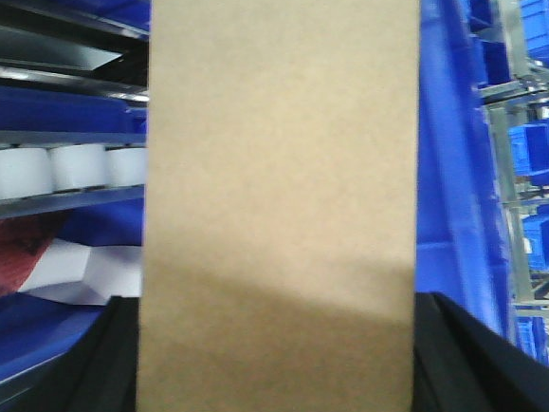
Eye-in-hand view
> Estimate how far from the lens the point seen at <281, 175> is. Report lengths in cm.
8.7cm
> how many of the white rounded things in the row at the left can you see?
there are three of them in view.
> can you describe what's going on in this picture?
a plain tan object is right up close to the camera, filling the middle of the view, with dark gripper parts at the bottom on either side. behind it is a blue container with a few items on the left, and metal shelving holding blue bins on the right.
> Straight-line distance, the point seen at <281, 175> to the spot at pixel <228, 307>? Report lengths in cm.
2.7cm
> What's the straight distance from the spot at pixel <134, 320> over to the spot at pixel <210, 204>? Report lengths in cm.
2.9cm
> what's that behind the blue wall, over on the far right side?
metal shelving with blue bins
